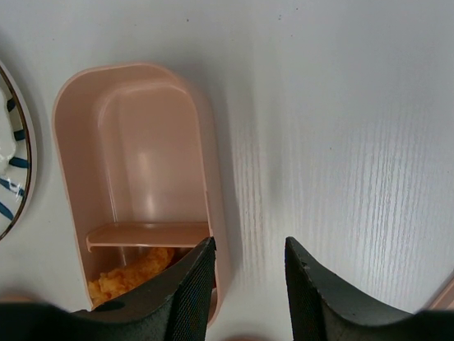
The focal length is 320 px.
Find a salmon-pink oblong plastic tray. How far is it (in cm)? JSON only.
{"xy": [134, 125], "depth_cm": 24.1}
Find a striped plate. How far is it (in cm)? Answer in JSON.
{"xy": [13, 186], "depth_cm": 26.3}
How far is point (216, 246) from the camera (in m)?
0.218
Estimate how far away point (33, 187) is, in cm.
25.8
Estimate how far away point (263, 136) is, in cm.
23.1
